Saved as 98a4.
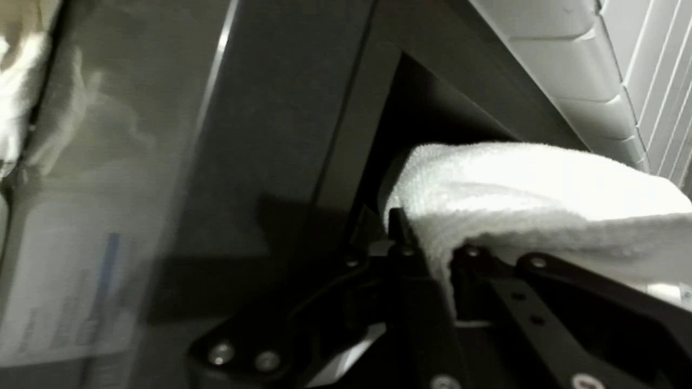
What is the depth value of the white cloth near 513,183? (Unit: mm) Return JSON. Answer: {"answer_mm": 146}
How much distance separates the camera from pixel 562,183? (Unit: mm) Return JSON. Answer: {"answer_mm": 143}
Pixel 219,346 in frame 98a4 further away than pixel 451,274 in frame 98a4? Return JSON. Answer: {"answer": false}
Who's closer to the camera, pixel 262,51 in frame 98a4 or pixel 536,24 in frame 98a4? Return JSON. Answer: {"answer": "pixel 262,51 in frame 98a4"}
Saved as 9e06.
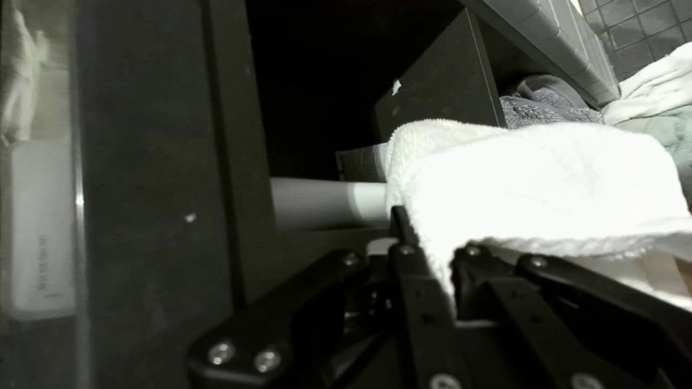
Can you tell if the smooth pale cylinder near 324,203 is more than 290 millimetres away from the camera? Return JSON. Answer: {"answer": false}
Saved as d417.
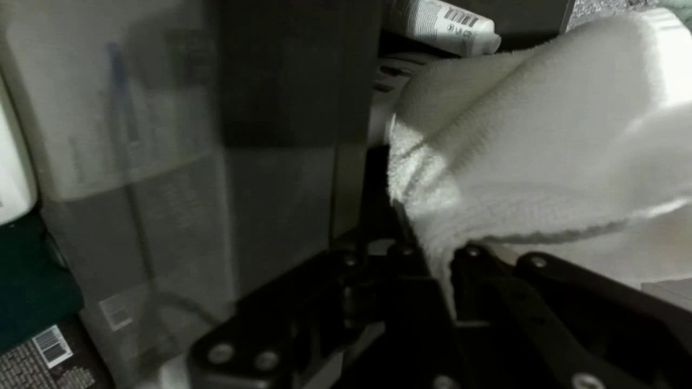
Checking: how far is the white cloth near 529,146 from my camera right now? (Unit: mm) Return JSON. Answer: {"answer_mm": 141}
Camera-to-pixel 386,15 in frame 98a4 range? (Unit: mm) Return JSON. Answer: {"answer_mm": 115}
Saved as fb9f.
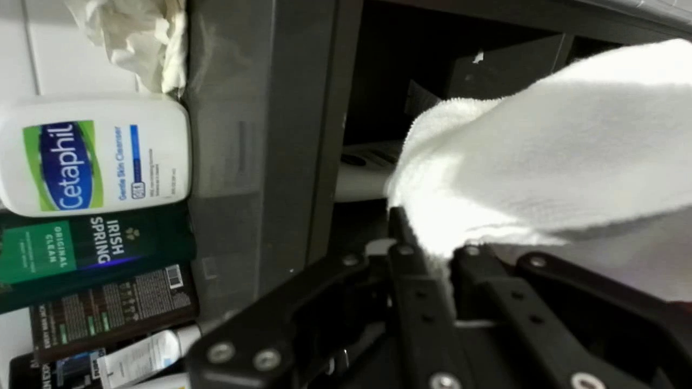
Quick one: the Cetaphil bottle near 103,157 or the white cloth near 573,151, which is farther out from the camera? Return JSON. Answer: {"answer": "Cetaphil bottle"}
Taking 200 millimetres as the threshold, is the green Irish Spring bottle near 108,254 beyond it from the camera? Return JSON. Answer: {"answer": true}
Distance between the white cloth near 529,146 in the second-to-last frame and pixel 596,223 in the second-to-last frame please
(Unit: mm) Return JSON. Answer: {"answer_mm": 35}
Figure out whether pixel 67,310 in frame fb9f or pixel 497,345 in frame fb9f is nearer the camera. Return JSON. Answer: {"answer": "pixel 497,345 in frame fb9f"}
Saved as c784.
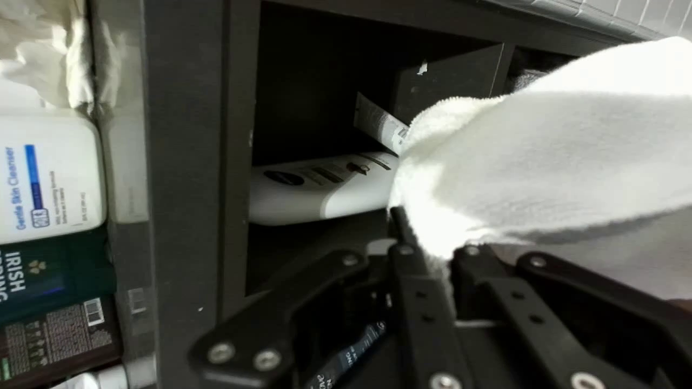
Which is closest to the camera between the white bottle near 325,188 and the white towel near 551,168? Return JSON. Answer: {"answer": "white towel"}
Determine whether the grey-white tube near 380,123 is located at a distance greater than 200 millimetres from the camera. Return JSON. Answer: {"answer": true}
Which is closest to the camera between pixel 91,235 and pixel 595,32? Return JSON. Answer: {"answer": "pixel 91,235"}
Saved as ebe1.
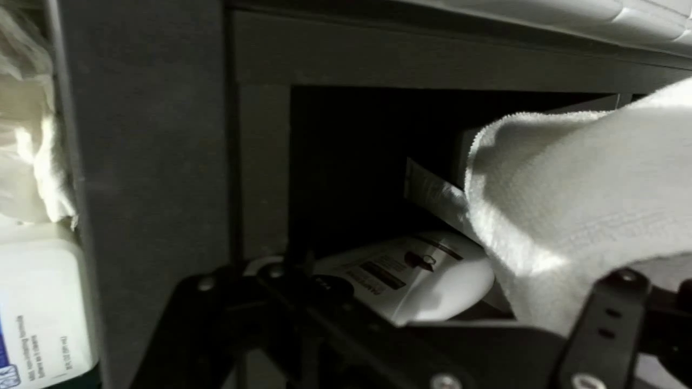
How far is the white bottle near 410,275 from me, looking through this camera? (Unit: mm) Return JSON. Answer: {"answer_mm": 303}
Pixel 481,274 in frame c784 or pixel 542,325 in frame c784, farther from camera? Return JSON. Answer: {"answer": "pixel 481,274 in frame c784"}
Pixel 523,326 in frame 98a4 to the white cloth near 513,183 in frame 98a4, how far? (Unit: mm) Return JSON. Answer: {"answer_mm": 72}
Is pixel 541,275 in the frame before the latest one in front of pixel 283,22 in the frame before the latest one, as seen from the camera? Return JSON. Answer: {"answer": true}
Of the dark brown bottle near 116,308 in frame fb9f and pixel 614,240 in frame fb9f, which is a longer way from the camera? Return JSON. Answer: {"answer": "dark brown bottle near 116,308 in frame fb9f"}
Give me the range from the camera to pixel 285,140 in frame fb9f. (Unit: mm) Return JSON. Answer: {"answer_mm": 237}
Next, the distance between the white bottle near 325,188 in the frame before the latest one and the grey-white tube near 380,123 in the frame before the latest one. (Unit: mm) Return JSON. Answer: {"answer_mm": 121}
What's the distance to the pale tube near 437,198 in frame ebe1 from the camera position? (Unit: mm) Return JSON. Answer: {"answer_mm": 361}
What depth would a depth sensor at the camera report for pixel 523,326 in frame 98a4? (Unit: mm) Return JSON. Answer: {"answer_mm": 86}
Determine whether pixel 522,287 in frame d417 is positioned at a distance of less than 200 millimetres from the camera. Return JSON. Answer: {"answer": true}
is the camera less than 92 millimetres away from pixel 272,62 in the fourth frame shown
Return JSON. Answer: {"answer": false}
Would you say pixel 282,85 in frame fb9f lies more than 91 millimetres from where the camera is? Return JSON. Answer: {"answer": true}
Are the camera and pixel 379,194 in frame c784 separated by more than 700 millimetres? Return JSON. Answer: {"answer": false}
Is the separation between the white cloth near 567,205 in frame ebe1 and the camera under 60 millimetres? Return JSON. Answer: {"answer": false}
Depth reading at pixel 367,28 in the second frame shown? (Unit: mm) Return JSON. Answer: {"answer_mm": 348}
